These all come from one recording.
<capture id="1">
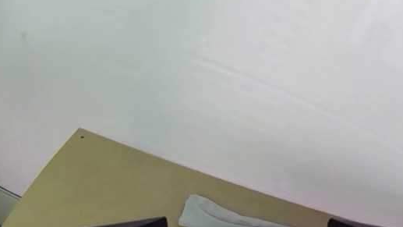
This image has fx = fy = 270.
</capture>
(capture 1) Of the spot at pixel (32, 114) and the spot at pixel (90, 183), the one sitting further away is the spot at pixel (32, 114).
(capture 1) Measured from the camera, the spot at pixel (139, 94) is 526 mm away.
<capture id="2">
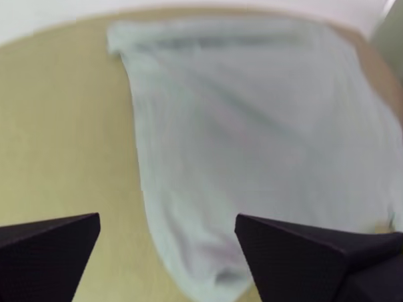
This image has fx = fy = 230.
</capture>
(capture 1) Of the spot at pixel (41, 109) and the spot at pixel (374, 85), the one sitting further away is the spot at pixel (41, 109).
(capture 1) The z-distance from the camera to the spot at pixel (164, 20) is 460 mm.
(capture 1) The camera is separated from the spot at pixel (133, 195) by 463 mm.
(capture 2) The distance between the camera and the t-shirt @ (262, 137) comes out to 326 mm.
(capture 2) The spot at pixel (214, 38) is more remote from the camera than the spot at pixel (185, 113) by 93 mm.
